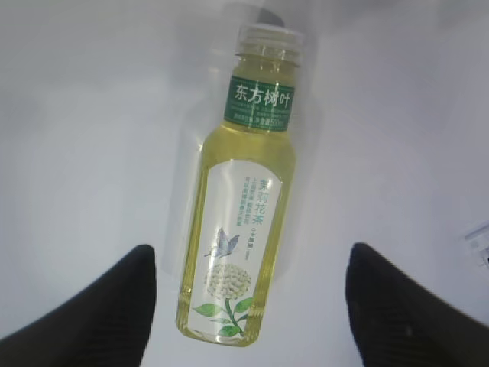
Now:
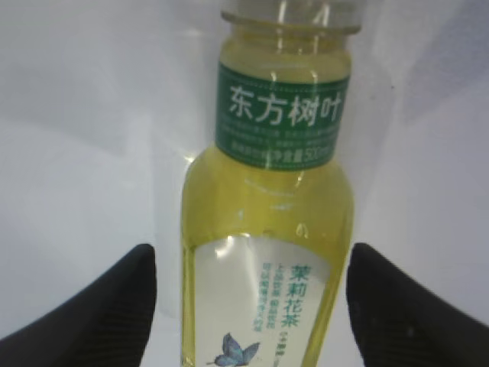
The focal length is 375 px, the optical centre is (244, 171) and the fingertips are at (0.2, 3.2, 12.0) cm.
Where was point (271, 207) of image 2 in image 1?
[252, 145]
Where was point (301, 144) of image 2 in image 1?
[269, 115]
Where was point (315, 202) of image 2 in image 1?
[275, 148]
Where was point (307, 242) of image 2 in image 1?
[270, 167]
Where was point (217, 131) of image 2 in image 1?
[226, 111]
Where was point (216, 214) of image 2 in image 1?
[222, 150]
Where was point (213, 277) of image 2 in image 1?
[217, 185]
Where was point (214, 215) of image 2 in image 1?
[221, 150]
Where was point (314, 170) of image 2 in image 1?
[275, 132]
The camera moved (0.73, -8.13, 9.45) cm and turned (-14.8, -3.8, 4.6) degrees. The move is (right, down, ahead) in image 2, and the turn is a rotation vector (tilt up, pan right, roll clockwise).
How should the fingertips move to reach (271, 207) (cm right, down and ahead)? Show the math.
Match in image 1: (252, 145)
Lens distortion: small
With the camera's turn undone = (252, 145) rotated by (14.8, 3.8, -4.6) degrees = (272, 42)
Parallax in y = 42 - 207 = -165 px
Pixels from centre = 42 - 171 = -129 px
Depth = (focal length * move down - pixels from centre * move ahead) / parallax = (375 * (-8.13) - (-129) * 9.45) / (-165) = (-3048.75 - (-1219.05)) / (-165) = -1829.7 / (-165) = 11.1 cm
Right of the camera = (x - centre x) * depth / focal length = (271 - 244) * 11.1 / 375 = 0.8 cm
Down from the camera = (y - centre y) * depth / focal length = (207 - 171) * 11.1 / 375 = 1.1 cm
Offset = (right, down, depth) - fingertips = (0.8, 1.1, 11.1) - (0.2, 3.2, 12.0) = (0.6, -2.1, -0.9) cm
Would closing now pinch that exact spot? no
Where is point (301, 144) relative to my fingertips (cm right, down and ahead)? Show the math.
Match in image 1: (269, 115)
Lens distortion: small
With the camera's turn undone = (269, 115) rotated by (14.8, 3.8, -4.6) degrees = (288, 6)
Parallax in y = 6 - 144 = -138 px
Pixels from centre = 6 - 171 = -165 px
Depth = (focal length * move down - pixels from centre * move ahead) / parallax = (375 * (-8.13) - (-165) * 9.45) / (-138) = (-3048.75 - (-1559.25)) / (-138) = -1489.5 / (-138) = 10.8 cm
Right of the camera = (x - centre x) * depth / focal length = (301 - 244) * 10.8 / 375 = 1.6 cm
Down from the camera = (y - centre y) * depth / focal length = (144 - 171) * 10.8 / 375 = -0.8 cm
Offset = (right, down, depth) - fingertips = (1.6, -0.8, 10.8) - (0.2, 3.2, 12.0) = (1.4, -4.0, -1.2) cm
Would closing now pinch that exact spot? no
